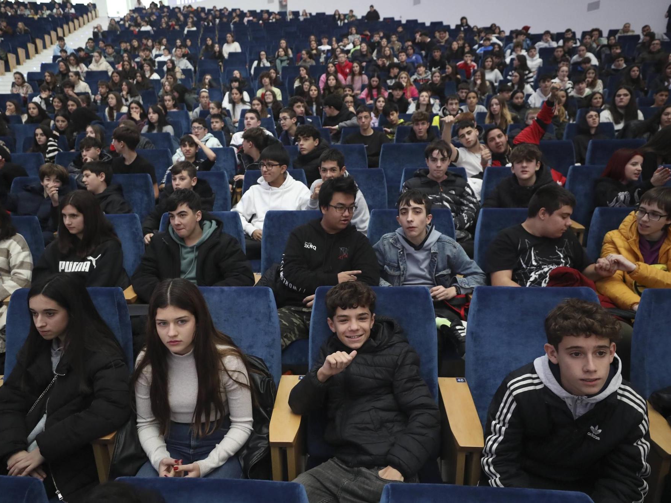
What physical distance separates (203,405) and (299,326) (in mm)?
688

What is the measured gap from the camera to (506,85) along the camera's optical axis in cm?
645

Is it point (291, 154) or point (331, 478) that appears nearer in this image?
point (331, 478)

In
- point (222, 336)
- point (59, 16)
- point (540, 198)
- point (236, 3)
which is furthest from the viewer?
point (236, 3)

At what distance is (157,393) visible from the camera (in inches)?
58.2

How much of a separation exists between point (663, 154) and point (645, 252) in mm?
1439

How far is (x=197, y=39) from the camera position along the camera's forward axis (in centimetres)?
1178

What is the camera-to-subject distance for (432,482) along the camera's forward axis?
4.91 ft

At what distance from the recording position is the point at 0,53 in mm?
10042

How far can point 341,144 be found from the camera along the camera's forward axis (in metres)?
4.16

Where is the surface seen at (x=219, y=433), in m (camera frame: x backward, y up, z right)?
(-1.51, -0.53, -0.34)

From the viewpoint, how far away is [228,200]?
3.43m

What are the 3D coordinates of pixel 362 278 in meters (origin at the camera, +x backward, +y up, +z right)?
(-2.18, -0.11, 0.11)

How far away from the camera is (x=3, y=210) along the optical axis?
244cm

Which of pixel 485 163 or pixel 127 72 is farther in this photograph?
pixel 127 72

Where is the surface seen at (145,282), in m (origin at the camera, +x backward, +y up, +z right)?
(-2.25, -0.13, -0.82)

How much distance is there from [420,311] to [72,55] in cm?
947

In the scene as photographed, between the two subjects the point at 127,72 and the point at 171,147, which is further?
the point at 127,72

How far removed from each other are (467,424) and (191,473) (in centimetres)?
75

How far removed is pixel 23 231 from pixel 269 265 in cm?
134

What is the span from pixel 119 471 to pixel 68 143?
4.56 metres

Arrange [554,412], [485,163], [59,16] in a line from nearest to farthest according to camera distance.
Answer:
[554,412] < [485,163] < [59,16]

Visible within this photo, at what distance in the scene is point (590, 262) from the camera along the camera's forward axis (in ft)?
7.36
